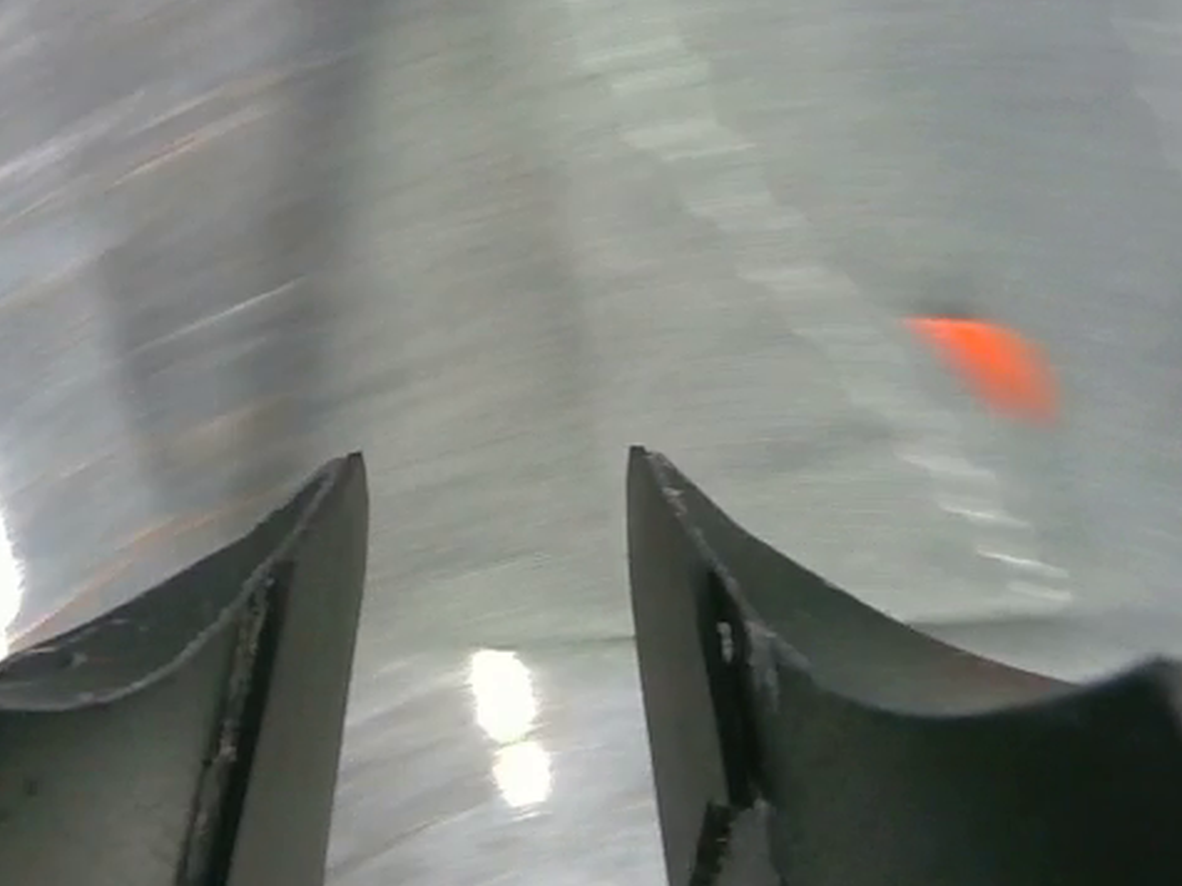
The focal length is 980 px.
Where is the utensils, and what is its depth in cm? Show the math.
Position in the image: (986, 362)
Endpoints: (968, 384), (1007, 329)
Apparent span = √((1007 - 968)² + (384 - 329)²) = 67 px
True span ≈ 1.9 cm
Depth = focal length × true span / apparent span = 980 × 1.9 / 67 = 27.8 cm
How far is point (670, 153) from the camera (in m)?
0.221
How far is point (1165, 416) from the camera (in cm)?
29.0
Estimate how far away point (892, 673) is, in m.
0.069
